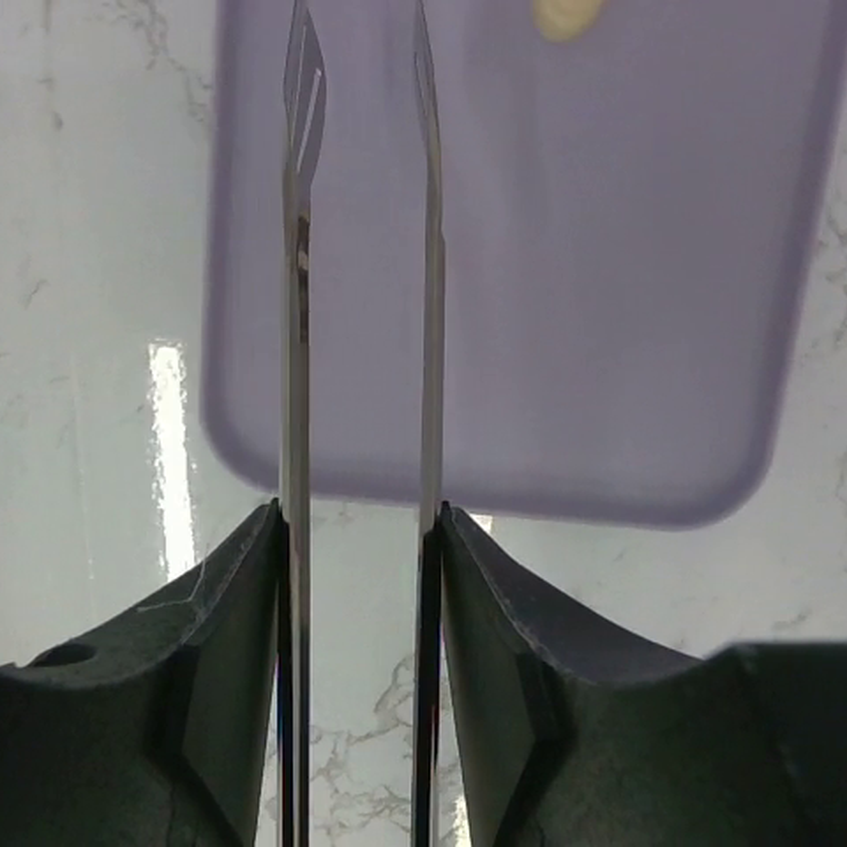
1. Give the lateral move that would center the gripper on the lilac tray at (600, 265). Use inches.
3.6in to the right
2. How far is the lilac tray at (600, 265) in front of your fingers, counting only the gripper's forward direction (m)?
About 0.135m
